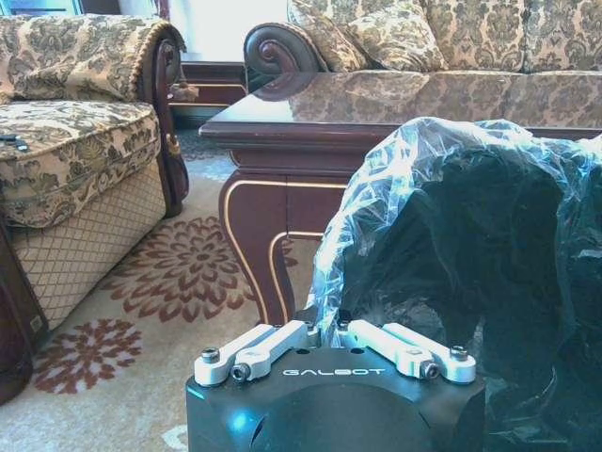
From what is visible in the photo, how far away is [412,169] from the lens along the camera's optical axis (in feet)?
0.62

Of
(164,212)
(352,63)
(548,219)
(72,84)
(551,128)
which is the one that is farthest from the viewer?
(352,63)

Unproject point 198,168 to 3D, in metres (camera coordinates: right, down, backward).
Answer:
(-0.508, -0.312, -1.827)

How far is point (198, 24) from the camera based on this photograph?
2.28m

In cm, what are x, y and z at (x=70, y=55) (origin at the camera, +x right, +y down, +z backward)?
(-68.0, -51.7, -107.7)

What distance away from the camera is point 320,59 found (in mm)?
1578

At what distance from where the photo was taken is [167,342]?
0.88 meters

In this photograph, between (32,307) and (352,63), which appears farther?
(352,63)

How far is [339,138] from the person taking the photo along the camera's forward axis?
53.6 centimetres

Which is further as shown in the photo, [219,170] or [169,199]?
[219,170]

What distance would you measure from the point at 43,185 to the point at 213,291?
19.60 inches

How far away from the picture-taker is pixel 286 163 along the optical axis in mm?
582

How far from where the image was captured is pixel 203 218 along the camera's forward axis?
1378 mm

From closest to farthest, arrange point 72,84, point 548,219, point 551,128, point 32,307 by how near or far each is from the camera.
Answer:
point 548,219 → point 551,128 → point 32,307 → point 72,84

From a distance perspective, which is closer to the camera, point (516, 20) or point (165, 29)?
point (165, 29)

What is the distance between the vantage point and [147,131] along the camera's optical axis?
1.00m

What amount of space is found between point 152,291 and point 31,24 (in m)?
0.90

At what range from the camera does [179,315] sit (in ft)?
3.14

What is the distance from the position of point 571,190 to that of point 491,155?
48 millimetres

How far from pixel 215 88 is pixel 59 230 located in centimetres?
112.1

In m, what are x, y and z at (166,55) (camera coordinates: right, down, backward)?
(-0.440, -0.575, -1.201)

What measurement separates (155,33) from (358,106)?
2.673 feet

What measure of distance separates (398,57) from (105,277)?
1529mm
